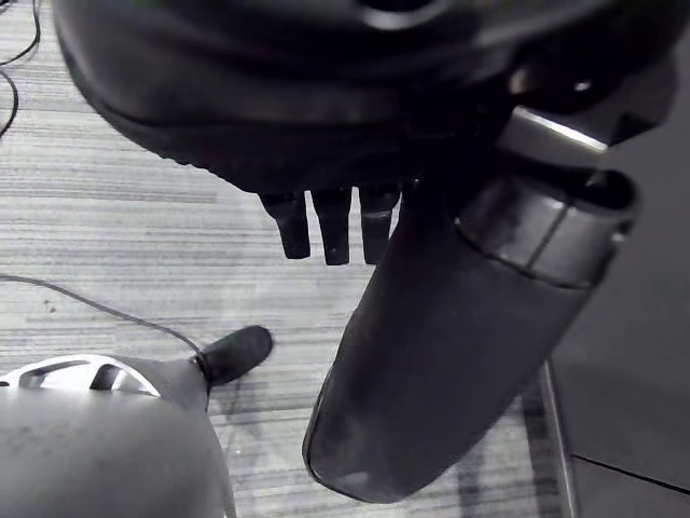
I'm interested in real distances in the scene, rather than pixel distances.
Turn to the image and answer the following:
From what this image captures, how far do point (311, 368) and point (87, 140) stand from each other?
601 mm

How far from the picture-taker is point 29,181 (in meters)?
0.578

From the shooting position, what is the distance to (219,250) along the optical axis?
61.0cm

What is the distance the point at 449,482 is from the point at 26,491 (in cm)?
62.9

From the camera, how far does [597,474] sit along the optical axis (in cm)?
33.7

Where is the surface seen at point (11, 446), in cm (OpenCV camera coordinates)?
(-14.0, 7.0, 12.7)

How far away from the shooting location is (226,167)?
6.5 centimetres

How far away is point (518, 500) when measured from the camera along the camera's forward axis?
0.605 metres

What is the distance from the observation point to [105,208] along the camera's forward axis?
0.592 m

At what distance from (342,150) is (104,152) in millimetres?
761

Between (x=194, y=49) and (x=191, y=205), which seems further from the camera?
(x=191, y=205)

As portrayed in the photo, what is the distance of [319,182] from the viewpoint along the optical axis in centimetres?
7.2

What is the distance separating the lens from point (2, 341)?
518 millimetres

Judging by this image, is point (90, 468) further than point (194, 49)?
Yes

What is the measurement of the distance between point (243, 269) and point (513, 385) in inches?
23.80

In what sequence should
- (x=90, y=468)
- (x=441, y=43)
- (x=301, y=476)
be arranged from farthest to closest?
(x=301, y=476), (x=90, y=468), (x=441, y=43)

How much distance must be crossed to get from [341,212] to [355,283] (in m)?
0.517

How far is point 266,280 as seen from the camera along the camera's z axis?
61.3 cm

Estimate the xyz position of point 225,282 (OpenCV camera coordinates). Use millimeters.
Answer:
(-247, 19, 600)

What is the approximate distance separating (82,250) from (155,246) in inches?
4.63

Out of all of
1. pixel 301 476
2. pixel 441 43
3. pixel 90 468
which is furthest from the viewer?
pixel 301 476

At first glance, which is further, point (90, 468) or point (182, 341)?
point (182, 341)

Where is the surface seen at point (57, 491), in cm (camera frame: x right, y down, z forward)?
(-11.2, 8.1, 11.8)
